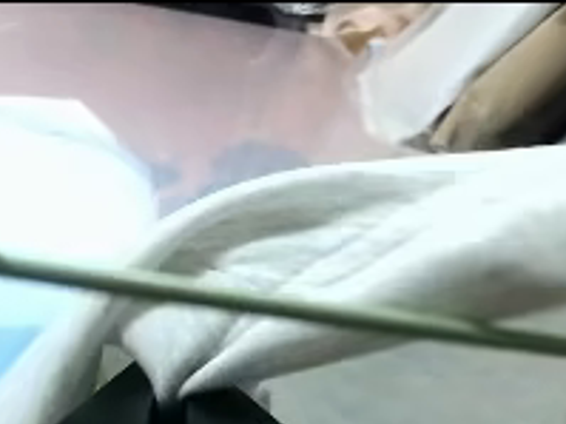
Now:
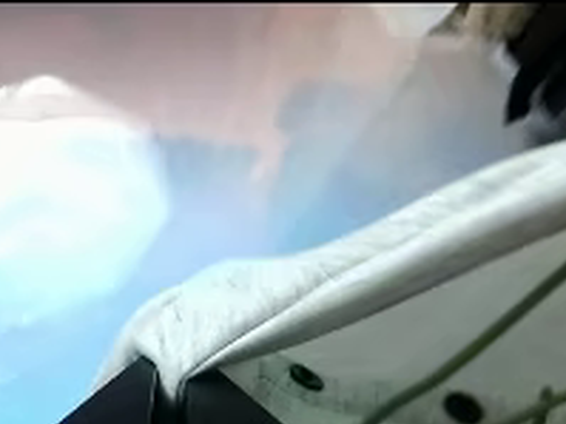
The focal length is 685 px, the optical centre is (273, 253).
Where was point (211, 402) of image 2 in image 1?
on the gripper
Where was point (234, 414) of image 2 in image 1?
on the gripper
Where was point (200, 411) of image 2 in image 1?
on the gripper
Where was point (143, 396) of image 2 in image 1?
on the gripper
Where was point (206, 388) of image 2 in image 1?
on the gripper
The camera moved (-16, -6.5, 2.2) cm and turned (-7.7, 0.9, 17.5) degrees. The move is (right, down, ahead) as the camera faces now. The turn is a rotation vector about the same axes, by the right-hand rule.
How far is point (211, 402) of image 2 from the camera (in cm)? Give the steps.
Match in image 1: it moves with the camera, so can't triangulate
Depth ≈ 12.9 cm
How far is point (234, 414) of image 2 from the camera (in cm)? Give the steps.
Match in image 1: it moves with the camera, so can't triangulate
Depth ≈ 12.3 cm
